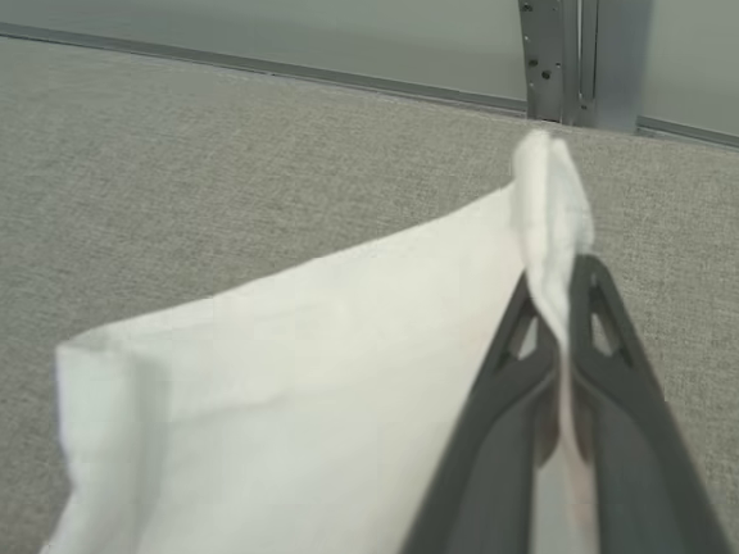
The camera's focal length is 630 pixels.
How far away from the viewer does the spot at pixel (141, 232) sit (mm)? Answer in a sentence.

Relative to the camera, the spot at pixel (141, 232) sits at a depth of 263mm.

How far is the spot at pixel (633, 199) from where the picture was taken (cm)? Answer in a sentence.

The z-distance from the camera to the spot at pixel (633, 199) is 23.2cm.

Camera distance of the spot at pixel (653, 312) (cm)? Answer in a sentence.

From where the picture was taken, the spot at pixel (653, 312) is about 20.2cm away.

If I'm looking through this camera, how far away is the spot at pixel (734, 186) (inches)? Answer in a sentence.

From the lens, the spot at pixel (734, 186) is about 8.9in away.

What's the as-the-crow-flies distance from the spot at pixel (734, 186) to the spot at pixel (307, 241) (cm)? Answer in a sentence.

Going straight from the spot at pixel (734, 186) to the spot at pixel (307, 241) covers 16.7cm.

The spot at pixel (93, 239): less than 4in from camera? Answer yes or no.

No

